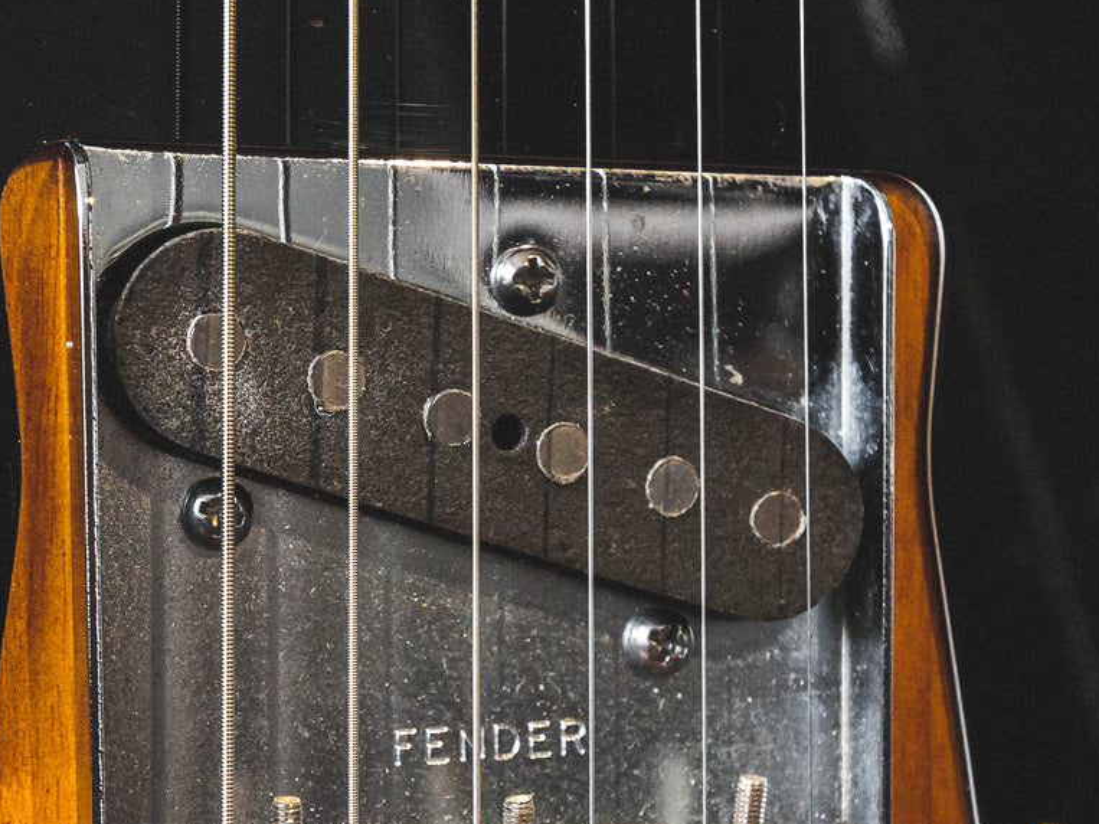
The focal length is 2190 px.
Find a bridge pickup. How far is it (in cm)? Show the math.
Location: (512, 425)
Endpoints: (113, 311), (854, 545)
Size in pixels = sqrt((854 - 113)^2 + (545 - 311)^2) = 777 px
Physical size: about 7.7 cm
Distance from the camera = focal length * physical size / size in pixels = 2190 * 7.7 / 777 = 21.7 cm
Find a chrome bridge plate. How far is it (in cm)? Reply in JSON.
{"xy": [526, 654], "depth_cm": 22.2}
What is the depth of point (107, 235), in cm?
20.6
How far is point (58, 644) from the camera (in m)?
0.21
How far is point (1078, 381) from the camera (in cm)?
23.6
